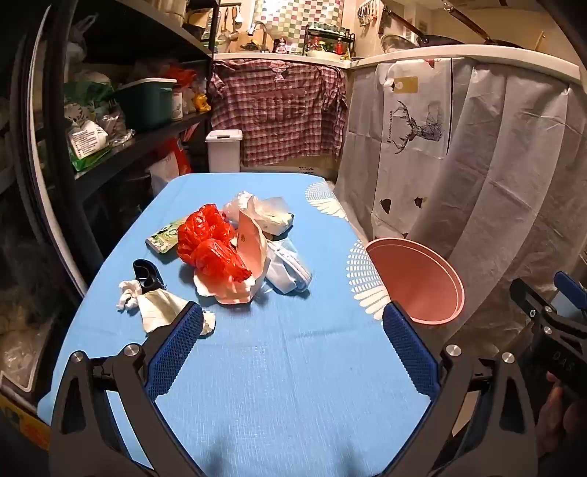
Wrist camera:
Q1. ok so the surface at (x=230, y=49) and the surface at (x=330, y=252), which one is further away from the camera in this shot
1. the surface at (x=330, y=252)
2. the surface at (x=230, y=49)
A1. 2.

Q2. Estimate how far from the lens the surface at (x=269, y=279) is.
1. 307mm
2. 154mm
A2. 1.

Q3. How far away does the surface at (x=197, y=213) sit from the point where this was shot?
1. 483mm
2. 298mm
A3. 2.

